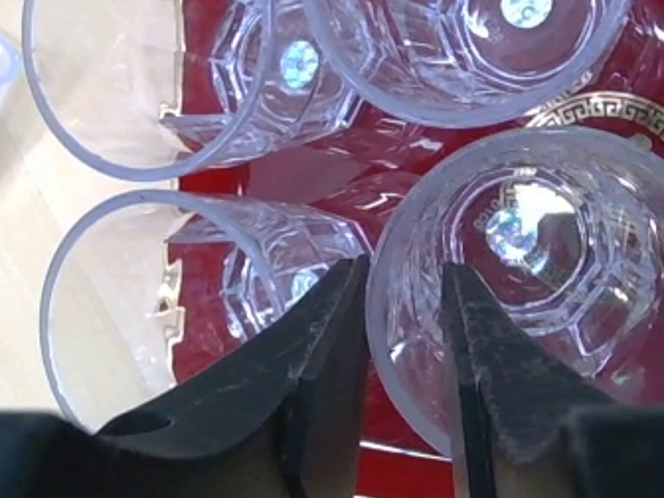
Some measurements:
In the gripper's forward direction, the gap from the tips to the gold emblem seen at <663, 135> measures 5.3cm.
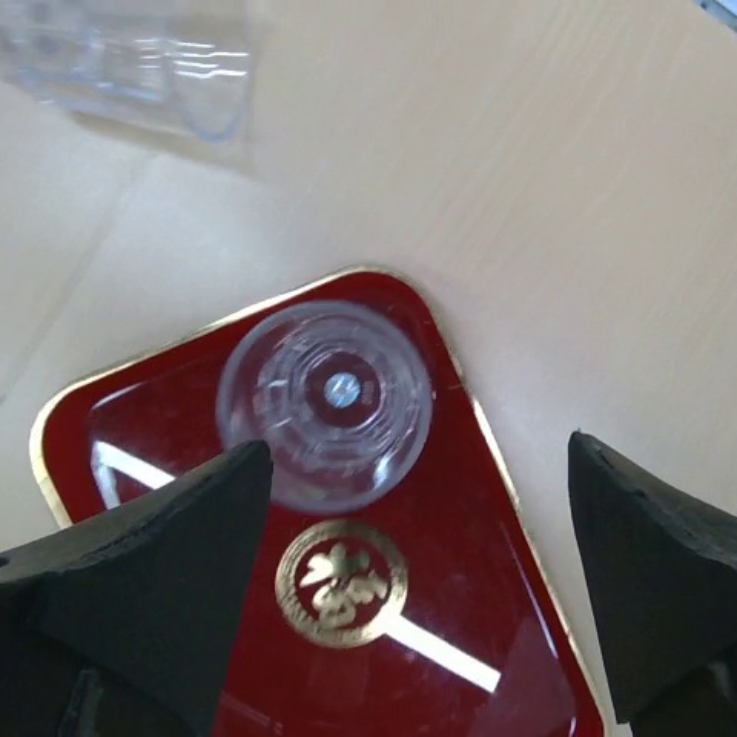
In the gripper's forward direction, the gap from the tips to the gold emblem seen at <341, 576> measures 1.8cm.
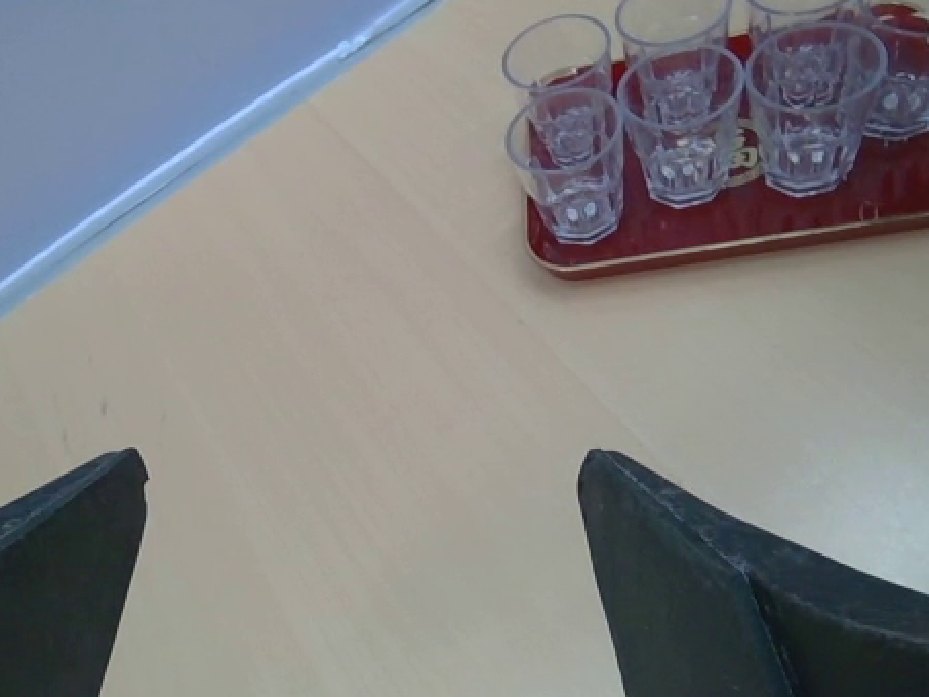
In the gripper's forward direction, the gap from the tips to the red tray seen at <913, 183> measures 26.4cm.
